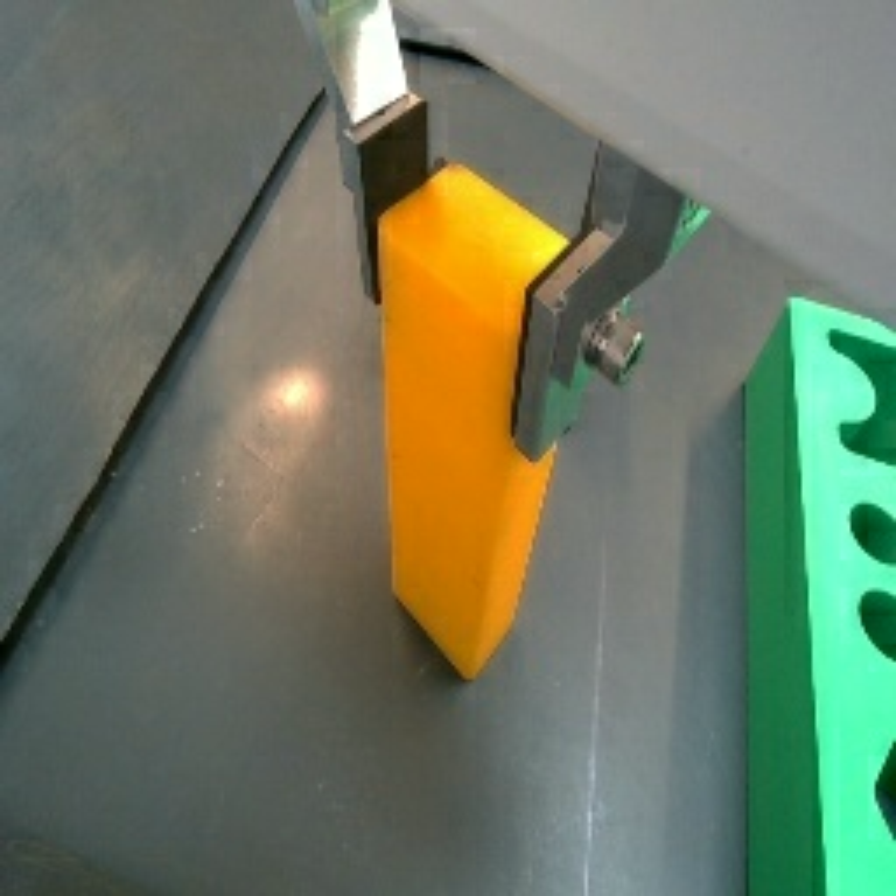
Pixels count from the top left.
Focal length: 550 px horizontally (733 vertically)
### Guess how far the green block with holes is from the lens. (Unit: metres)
Roughly 0.252 m.

